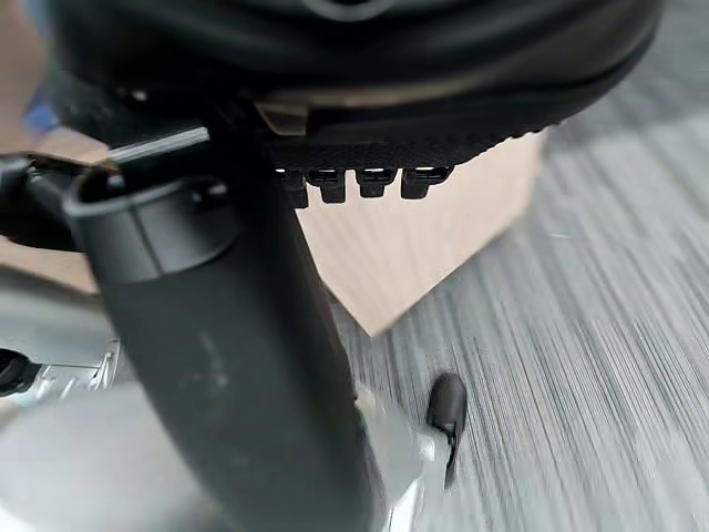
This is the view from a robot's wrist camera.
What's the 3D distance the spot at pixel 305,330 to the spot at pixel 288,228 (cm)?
Approx. 2.5 cm.
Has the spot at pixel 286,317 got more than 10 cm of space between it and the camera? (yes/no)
No.
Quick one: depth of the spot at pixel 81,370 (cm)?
Approx. 30.1 cm.
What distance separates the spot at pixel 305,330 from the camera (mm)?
Approx. 78 mm.
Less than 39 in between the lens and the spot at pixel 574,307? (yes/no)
Yes.
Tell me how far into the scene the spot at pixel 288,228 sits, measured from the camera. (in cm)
Approx. 6.7 cm.
